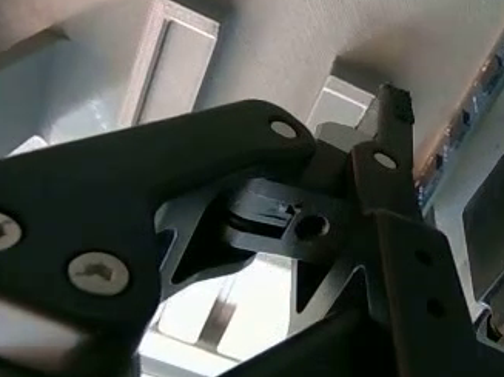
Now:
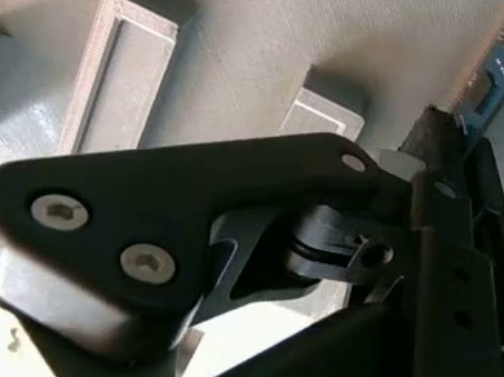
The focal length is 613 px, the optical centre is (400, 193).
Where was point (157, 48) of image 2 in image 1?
[201, 45]
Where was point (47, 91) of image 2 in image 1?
[103, 88]
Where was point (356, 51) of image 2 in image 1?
[377, 42]
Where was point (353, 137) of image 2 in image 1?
hidden
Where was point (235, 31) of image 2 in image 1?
[268, 27]
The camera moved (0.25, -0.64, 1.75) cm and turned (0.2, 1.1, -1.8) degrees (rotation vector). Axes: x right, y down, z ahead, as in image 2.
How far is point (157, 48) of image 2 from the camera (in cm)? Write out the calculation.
Match in image 1: (201, 45)
Lens distortion: small
Without the rotation = (201, 45) rotated by (-0.2, -1.1, 1.8) degrees = (193, 40)
Disparity in x = 193 - 157 = 36 px
Pixels from centre = 193 - 400 = -207 px
Depth = (focal length * move right - pixels from centre * move ahead) / disparity = (613 * 0.25 - (-207) * 1.75) / 36 = (153.25 - (-362.25)) / 36 = 515.5 / 36 = 14.3 cm
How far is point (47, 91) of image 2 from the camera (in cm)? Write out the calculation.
Match in image 1: (103, 88)
Lens distortion: small
Without the rotation = (103, 88) rotated by (-0.2, -1.1, 1.8) degrees = (92, 80)
Disparity in x = 92 - 47 = 45 px
Pixels from centre = 92 - 400 = -308 px
Depth = (focal length * move right - pixels from centre * move ahead) / disparity = (613 * 0.25 - (-308) * 1.75) / 45 = (153.25 - (-539)) / 45 = 692.25 / 45 = 15.4 cm
